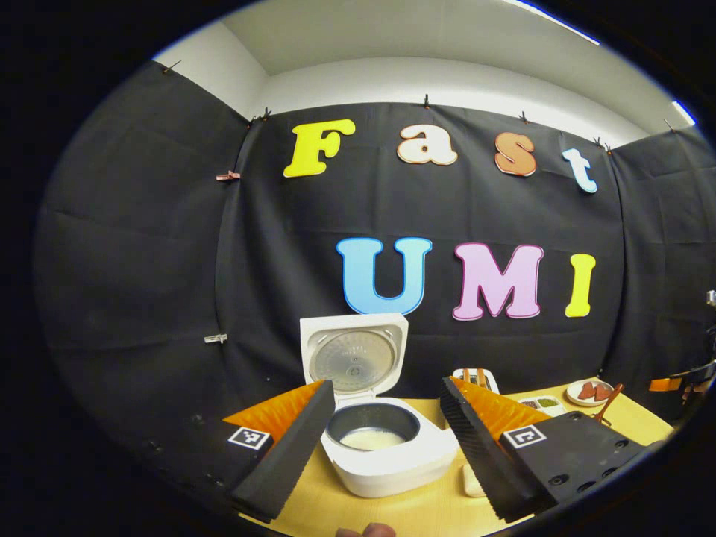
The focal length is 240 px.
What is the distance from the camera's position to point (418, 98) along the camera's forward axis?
0.788 m

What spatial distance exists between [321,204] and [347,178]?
0.148 m

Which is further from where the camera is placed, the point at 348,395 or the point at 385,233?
the point at 385,233

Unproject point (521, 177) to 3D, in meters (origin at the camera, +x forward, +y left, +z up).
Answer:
(0.711, -0.628, 0.414)

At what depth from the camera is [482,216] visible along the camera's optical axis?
748 mm

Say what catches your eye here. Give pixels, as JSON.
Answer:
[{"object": "wooden desk", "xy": [426, 510]}, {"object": "rice cooker", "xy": [387, 447]}]

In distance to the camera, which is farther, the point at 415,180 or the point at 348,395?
the point at 415,180

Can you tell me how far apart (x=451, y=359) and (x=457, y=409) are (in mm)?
787

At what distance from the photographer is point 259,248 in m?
0.882

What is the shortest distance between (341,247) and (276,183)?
42.4 cm

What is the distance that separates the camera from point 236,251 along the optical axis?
885mm

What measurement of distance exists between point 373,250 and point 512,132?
0.855 m

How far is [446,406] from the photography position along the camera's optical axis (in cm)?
11.6

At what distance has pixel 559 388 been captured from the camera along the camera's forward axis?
22.36 inches

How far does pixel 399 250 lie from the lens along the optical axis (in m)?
0.803

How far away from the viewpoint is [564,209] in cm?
67.1

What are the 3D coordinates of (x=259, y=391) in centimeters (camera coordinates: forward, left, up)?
(85.2, 44.4, -59.7)
